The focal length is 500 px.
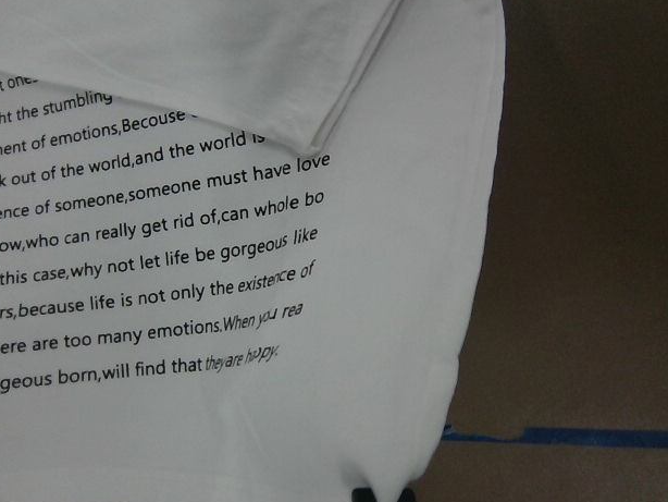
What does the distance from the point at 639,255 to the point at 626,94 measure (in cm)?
8.4

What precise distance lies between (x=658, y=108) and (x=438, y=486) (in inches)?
9.21

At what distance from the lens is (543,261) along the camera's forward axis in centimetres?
27.5

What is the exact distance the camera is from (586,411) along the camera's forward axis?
0.273 metres

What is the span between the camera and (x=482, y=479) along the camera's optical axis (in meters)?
0.281

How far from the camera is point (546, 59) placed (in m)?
0.265

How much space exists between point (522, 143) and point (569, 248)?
63 mm

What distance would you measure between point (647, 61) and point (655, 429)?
0.628 feet

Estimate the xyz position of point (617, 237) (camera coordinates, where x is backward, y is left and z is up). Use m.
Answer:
(-0.265, -0.151, 0.007)

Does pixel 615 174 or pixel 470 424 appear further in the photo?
pixel 470 424

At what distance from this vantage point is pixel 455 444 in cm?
28.3

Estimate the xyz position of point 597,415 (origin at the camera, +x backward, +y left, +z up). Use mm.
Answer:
(-272, -143, -89)

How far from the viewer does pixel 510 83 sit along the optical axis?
10.59 inches

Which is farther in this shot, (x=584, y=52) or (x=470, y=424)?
(x=470, y=424)

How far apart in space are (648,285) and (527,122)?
108mm

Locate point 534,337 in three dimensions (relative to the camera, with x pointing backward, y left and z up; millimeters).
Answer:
(-278, -111, -48)

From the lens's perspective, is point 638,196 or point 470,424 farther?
point 470,424

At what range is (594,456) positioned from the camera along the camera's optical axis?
0.270m

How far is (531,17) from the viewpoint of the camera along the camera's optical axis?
0.870ft

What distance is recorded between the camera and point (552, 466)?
274 mm
